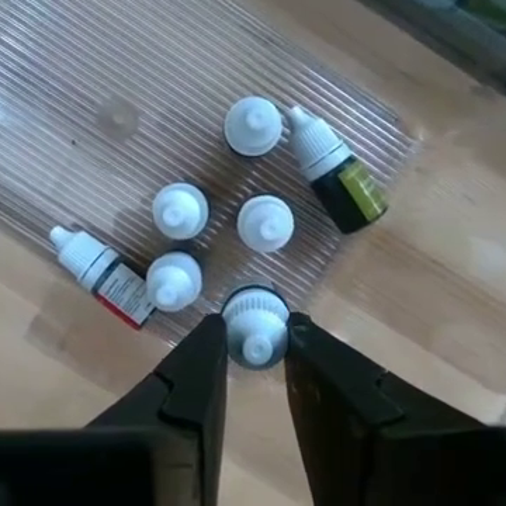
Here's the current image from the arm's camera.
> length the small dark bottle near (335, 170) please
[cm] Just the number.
4.7
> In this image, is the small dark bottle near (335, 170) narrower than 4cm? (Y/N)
Y
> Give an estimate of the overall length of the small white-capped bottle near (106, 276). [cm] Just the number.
4.8
